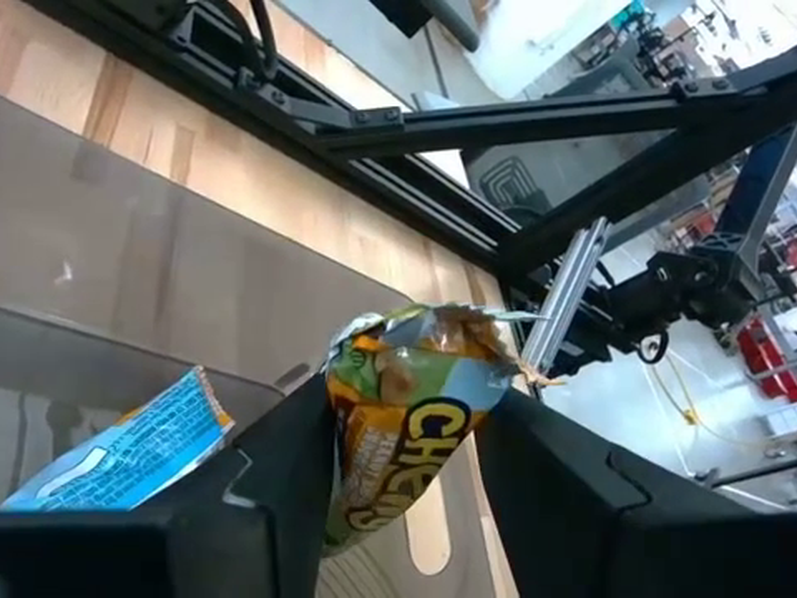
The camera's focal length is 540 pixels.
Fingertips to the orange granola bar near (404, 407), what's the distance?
Distance is 1.2 in.
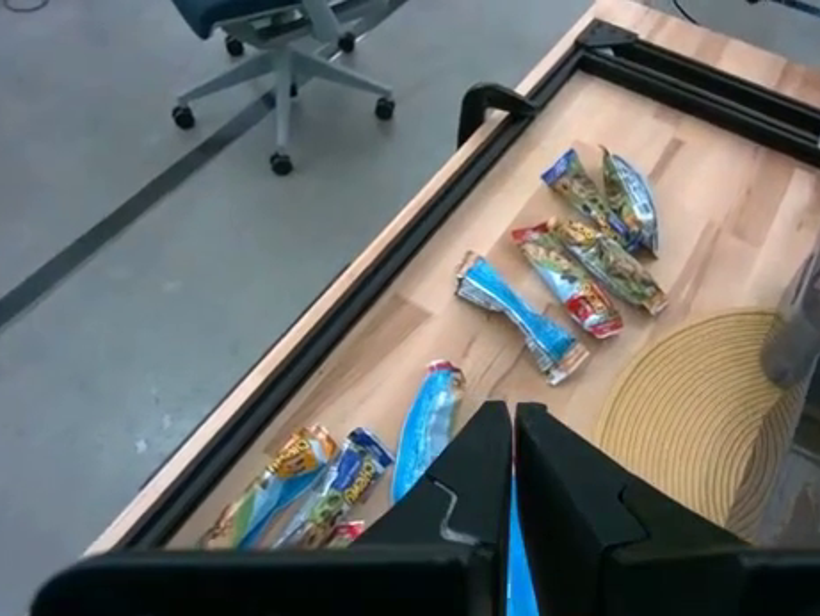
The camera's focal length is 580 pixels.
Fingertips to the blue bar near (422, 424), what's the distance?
Distance is 12.5 in.
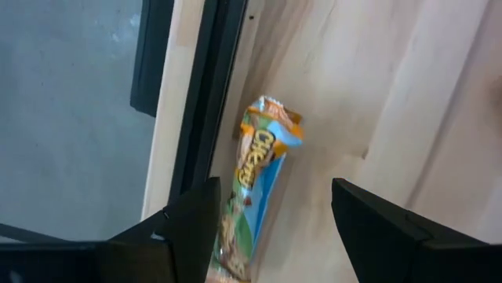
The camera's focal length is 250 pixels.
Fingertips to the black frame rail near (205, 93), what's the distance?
Distance is 2.7 in.
